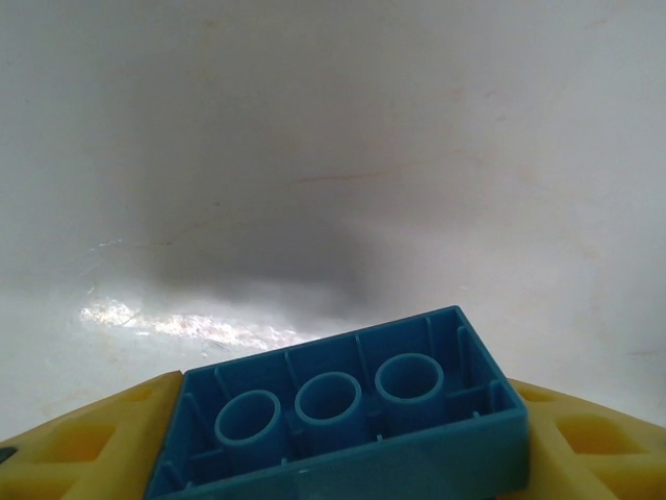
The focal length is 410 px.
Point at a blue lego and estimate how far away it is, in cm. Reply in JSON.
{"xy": [401, 408], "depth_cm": 7.2}
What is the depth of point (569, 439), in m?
0.066
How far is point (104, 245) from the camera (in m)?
0.111
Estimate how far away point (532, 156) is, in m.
0.136
